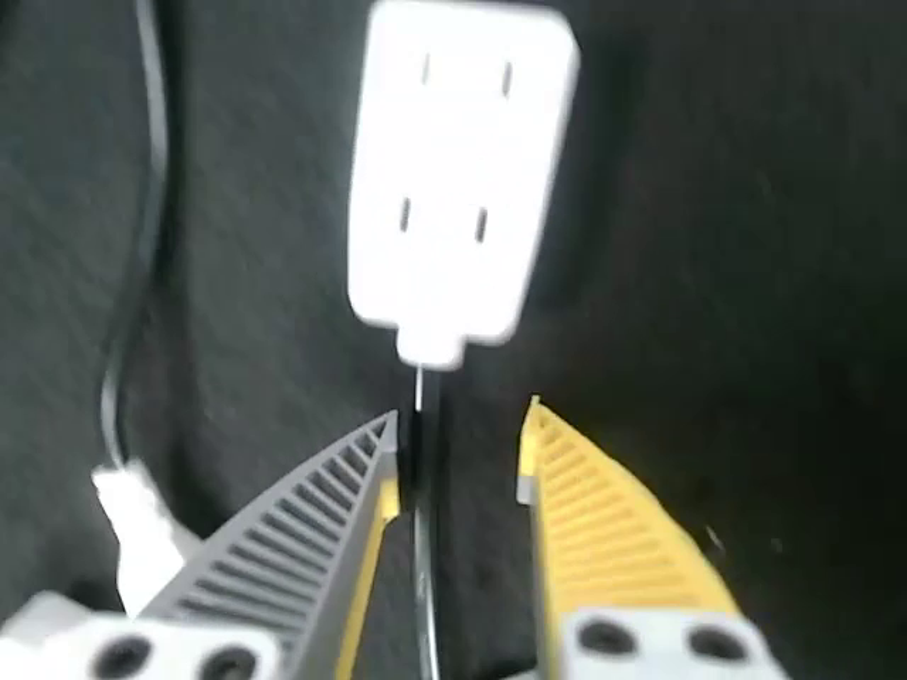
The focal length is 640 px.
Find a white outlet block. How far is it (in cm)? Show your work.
Position in the image: (462, 170)
Edge pixels: (352, 172), (549, 198)
Size in the image = sqrt((549 - 352)^2 + (198 - 172)^2) = 199 px
Real size: about 2.9 cm
Distance = focal length * real size / size in the image = 640 * 2.9 / 199 = 9.3 cm
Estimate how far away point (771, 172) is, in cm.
10.6
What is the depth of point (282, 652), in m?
0.072
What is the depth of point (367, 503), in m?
0.102
